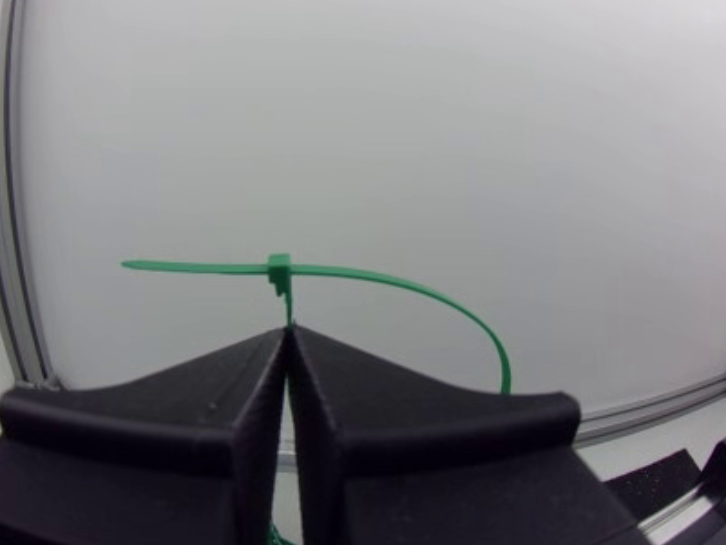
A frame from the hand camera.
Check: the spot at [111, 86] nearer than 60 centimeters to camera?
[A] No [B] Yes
[B] Yes

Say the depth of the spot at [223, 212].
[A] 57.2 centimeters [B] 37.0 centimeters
[B] 37.0 centimeters

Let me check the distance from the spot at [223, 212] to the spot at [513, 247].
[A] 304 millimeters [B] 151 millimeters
[A] 304 millimeters

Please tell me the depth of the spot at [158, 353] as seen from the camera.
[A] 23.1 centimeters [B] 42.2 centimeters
[B] 42.2 centimeters

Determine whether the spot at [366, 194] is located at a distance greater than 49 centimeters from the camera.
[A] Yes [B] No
[B] No

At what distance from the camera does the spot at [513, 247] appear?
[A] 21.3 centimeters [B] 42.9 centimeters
[B] 42.9 centimeters

